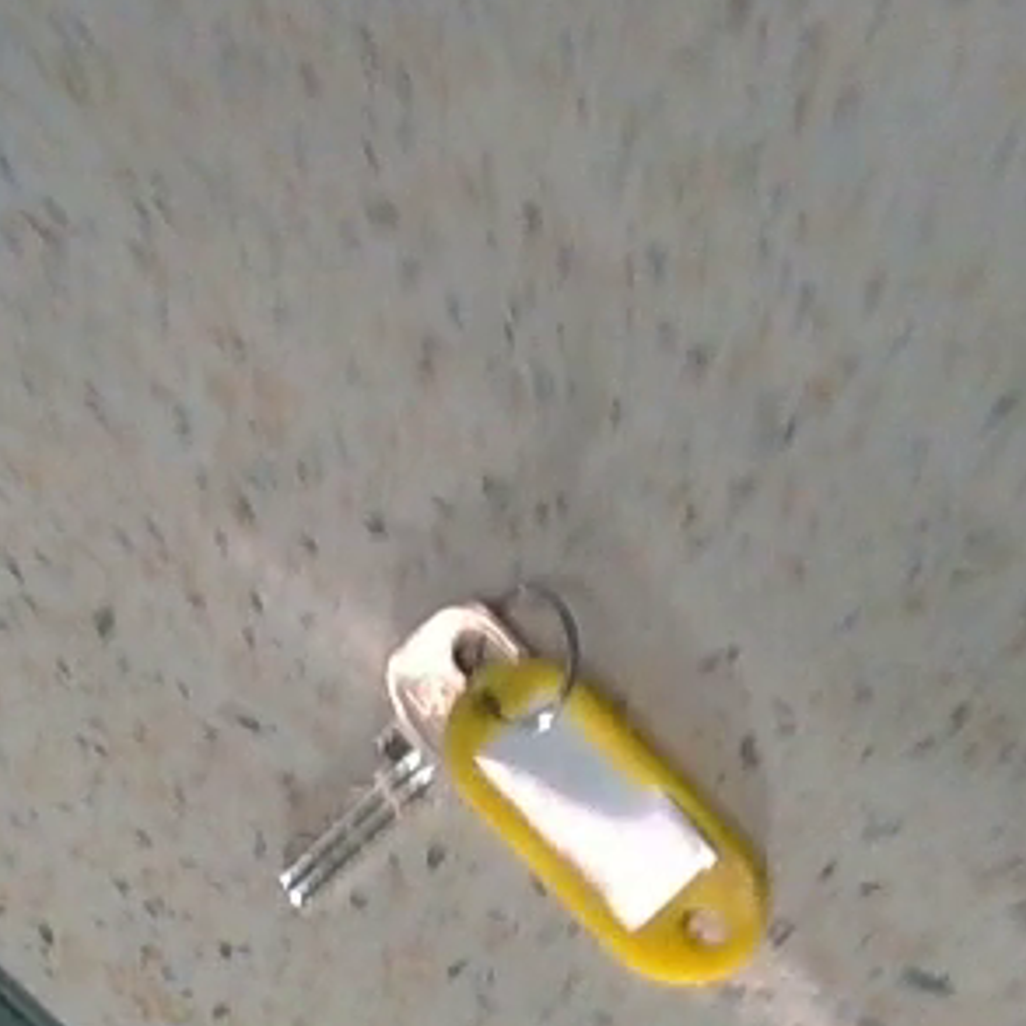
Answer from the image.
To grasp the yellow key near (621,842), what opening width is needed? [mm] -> 22 mm
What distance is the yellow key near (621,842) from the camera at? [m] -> 0.172 m
